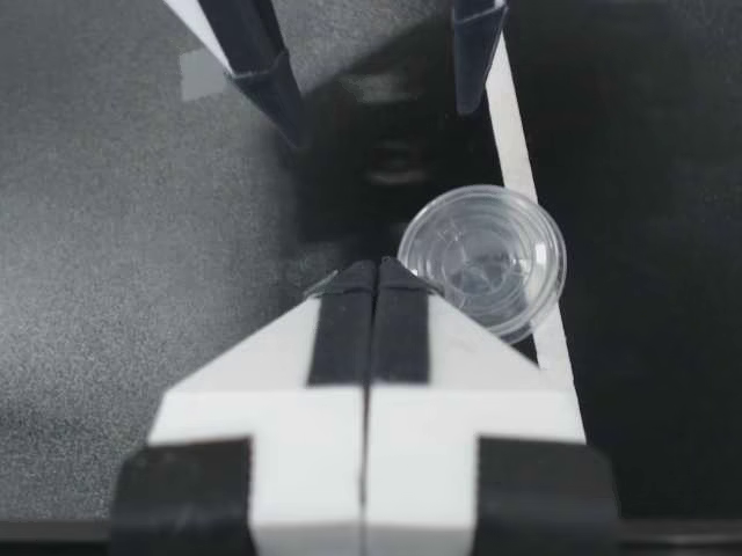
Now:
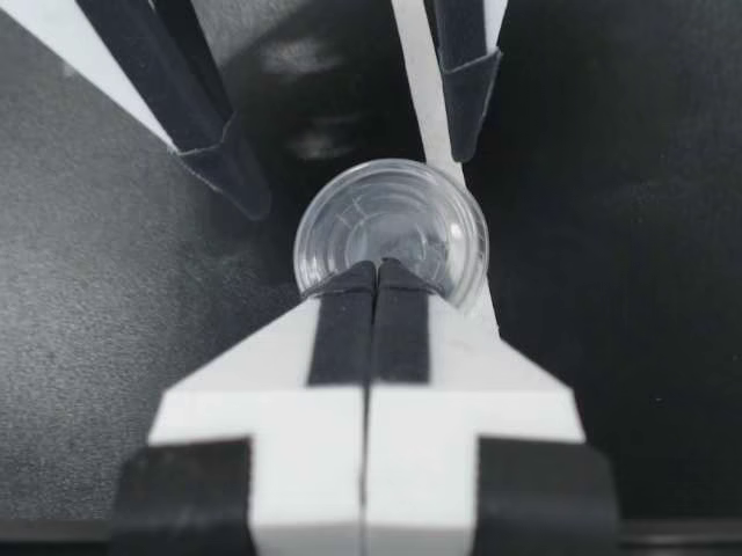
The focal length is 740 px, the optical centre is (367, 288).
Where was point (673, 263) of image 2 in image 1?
[722, 290]
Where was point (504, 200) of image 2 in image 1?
[574, 229]
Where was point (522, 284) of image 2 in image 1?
[588, 301]
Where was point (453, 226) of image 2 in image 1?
[538, 246]
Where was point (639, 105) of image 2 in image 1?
[696, 153]
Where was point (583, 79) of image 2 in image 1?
[647, 127]
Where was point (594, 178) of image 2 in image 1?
[654, 214]
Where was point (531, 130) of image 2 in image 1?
[600, 169]
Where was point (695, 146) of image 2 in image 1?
out of view
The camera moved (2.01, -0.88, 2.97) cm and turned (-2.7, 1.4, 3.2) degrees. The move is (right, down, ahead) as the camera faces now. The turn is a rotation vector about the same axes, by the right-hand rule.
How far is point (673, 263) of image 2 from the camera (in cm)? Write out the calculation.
In image 1: (722, 290)
Lens distortion: small
With the camera's turn undone = (722, 290) rotated by (2.7, -1.4, -3.2) degrees = (699, 236)
Disparity in y = 236 - 263 = -27 px
Pixels from centre = 236 - 288 = -52 px
Depth = (focal length * move down - pixels from centre * move ahead) / disparity = (740 * (-0.88) - (-52) * 2.97) / (-27) = (-651.2 - (-154.44)) / (-27) = -496.76 / (-27) = 18.4 cm
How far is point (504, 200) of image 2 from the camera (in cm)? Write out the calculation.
In image 1: (574, 229)
Lens distortion: small
With the camera's turn undone = (574, 229) rotated by (2.7, -1.4, -3.2) degrees = (551, 183)
Disparity in x = 551 - 504 = 47 px
Pixels from centre = 551 - 367 = 184 px
Depth = (focal length * move right - pixels from centre * move ahead) / disparity = (740 * 2.01 - 184 * 2.97) / 47 = (1487.4 - 546.48) / 47 = 940.92 / 47 = 20.0 cm
